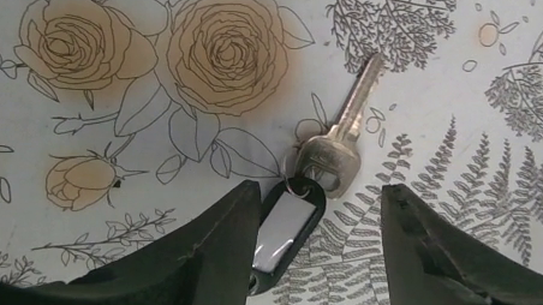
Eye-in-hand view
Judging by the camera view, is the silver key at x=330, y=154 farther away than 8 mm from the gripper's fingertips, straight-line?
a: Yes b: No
a
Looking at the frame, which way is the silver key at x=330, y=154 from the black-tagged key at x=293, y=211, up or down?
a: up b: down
a
